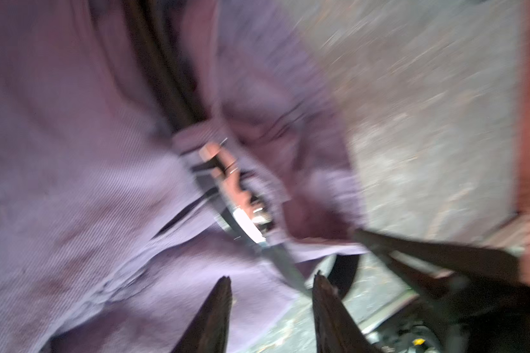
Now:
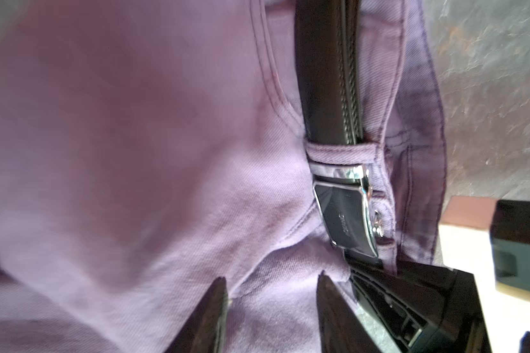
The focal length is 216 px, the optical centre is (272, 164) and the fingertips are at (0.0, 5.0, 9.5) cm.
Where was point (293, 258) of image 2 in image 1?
[185, 254]
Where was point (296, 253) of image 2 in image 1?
[190, 249]
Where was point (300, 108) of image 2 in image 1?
[150, 102]
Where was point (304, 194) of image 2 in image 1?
[179, 188]
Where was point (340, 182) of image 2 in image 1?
[205, 168]
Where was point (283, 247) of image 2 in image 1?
[175, 245]
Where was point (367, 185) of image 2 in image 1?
[224, 166]
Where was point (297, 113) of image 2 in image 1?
[145, 108]
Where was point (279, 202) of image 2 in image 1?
[149, 202]
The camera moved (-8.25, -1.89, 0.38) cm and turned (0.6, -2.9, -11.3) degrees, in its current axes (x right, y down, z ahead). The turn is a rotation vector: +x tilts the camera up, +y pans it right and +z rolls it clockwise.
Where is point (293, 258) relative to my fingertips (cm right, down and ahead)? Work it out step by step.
Same point in image 1: (185, 254)
Lens distortion: small
Corrected for the turn = (185, 254) rotated by (-0.6, 2.9, 11.3) degrees = (181, 237)
Parallax in x = 181 - 293 = -112 px
Pixels from centre = 181 - 272 = -91 px
Depth = (focal length * move right - pixels from centre * move ahead) / parallax = (216 * (-8.25) - (-91) * 0.38) / (-112) = (-1782 - (-34.58)) / (-112) = -1747.42 / (-112) = 15.6 cm
Right of the camera ≈ 1.5 cm
Down from the camera ≈ 6.3 cm
Offset = (right, down, depth) - fingertips = (1.5, 6.3, 15.6) - (0.0, 5.0, 9.5) = (1.5, 1.3, 6.1) cm
Between the fingers? no
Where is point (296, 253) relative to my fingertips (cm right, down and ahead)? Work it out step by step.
Same point in image 1: (190, 249)
Lens distortion: small
Corrected for the turn = (190, 249) rotated by (-0.6, 2.9, 11.3) degrees = (187, 234)
Parallax in x = 187 - 296 = -109 px
Pixels from centre = 187 - 272 = -85 px
Depth = (focal length * move right - pixels from centre * move ahead) / parallax = (216 * (-8.25) - (-85) * 0.38) / (-109) = (-1782 - (-32.3)) / (-109) = -1749.7 / (-109) = 16.1 cm
Right of the camera ≈ 1.8 cm
Down from the camera ≈ 6.2 cm
Offset = (right, down, depth) - fingertips = (1.8, 6.2, 16.1) - (0.0, 5.0, 9.5) = (1.8, 1.2, 6.6) cm
Between the fingers? no
